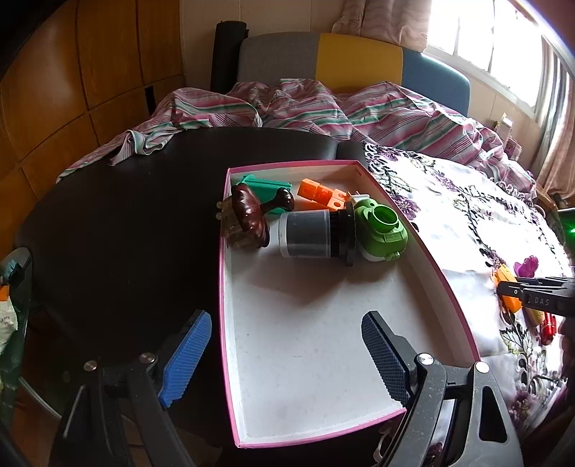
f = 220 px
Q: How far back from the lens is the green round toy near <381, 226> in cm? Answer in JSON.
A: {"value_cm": 19.0}
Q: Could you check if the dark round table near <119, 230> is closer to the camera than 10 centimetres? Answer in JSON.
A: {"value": false}
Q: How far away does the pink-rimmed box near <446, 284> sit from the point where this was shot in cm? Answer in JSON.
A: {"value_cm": 16.0}
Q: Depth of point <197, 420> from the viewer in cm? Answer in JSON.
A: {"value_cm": 12.2}
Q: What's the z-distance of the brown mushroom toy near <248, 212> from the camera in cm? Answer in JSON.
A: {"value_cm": 18.4}
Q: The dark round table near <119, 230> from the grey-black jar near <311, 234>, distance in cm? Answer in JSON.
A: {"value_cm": 27.3}
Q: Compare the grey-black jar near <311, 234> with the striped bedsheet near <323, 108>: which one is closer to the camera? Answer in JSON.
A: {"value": "grey-black jar"}
